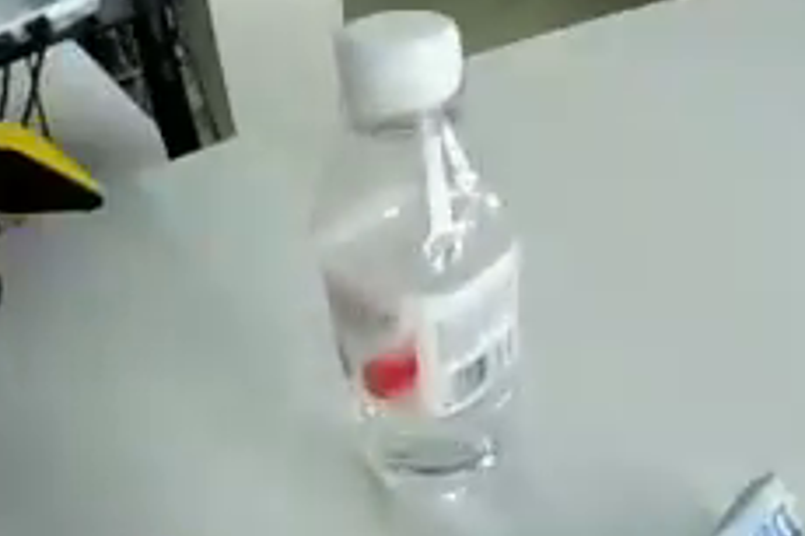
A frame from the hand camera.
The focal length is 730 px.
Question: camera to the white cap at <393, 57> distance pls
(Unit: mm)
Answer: Around 175 millimeters.

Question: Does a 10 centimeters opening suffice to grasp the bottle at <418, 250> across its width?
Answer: Yes

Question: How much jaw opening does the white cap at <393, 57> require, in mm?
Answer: Maybe 31 millimeters.

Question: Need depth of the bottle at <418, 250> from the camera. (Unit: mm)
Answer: 197 millimeters, roughly.

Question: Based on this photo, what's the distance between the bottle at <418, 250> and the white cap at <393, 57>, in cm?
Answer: My estimate is 5.2 centimeters.

